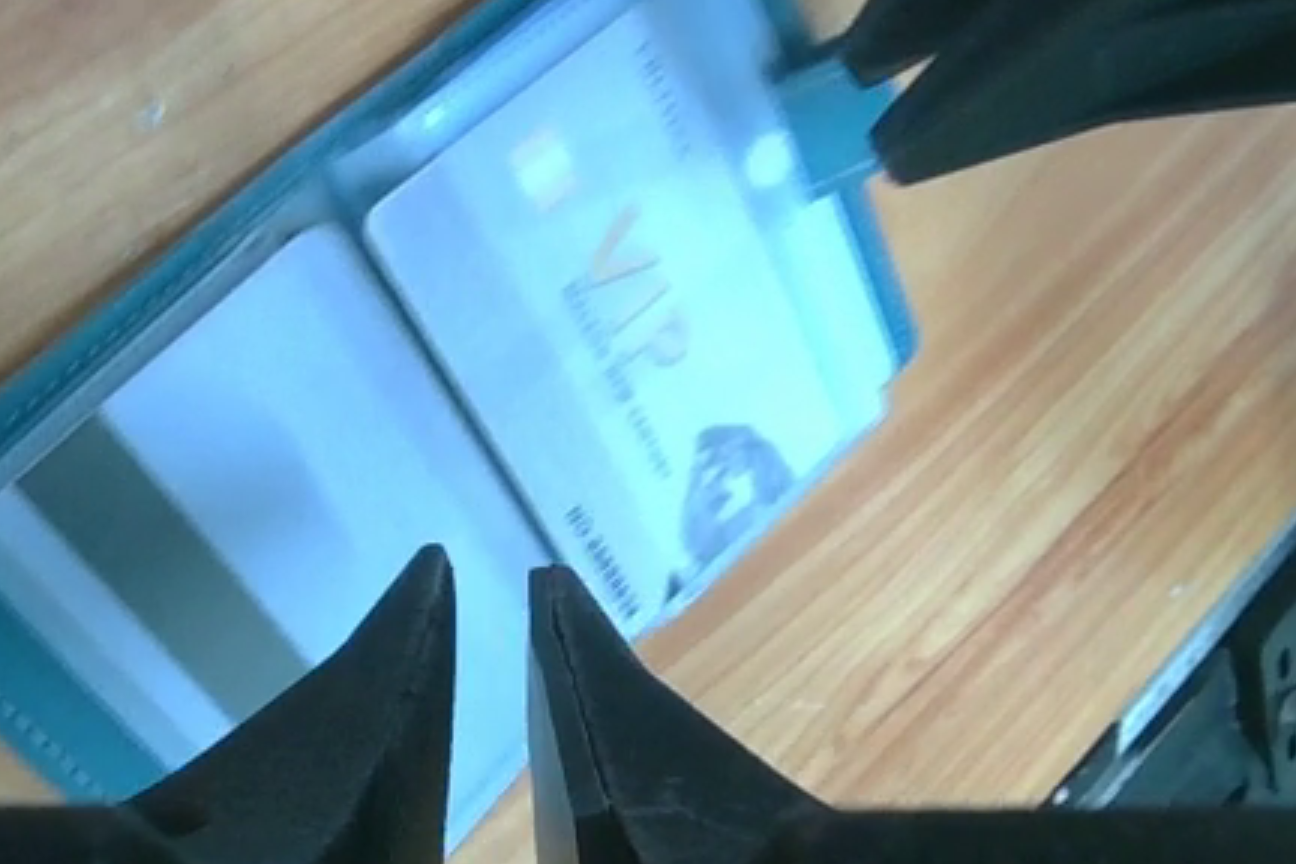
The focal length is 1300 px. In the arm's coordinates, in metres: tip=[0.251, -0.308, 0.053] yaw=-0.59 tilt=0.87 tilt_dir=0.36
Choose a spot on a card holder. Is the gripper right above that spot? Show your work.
Card holder: pixel (550, 268)
Going straight down, the gripper lands at: (360, 520)
Offset right in the image ~ 0.027 m
Offset up in the image ~ 0.034 m
Image right, in the arm's axes = (cos(yaw), sin(yaw)) = (cos(-0.59), sin(-0.59)) = (0.831, -0.556)
Image up, in the arm's axes = (-sin(yaw), cos(yaw)) = (0.556, 0.831)
Move = offset right * image right + offset up * image up = 0.027 * (0.831, -0.556) + 0.034 * (0.556, 0.831) = (0.041, 0.013) m
New position = tip + move = (0.251, -0.308) + (0.041, 0.013) = (0.292, -0.295) m
Distance to move = sqrt(0.041**2 + 0.013**2) = 0.043 m
Lined up (within 0.02 m)? 0.043 >= 0.02, so no
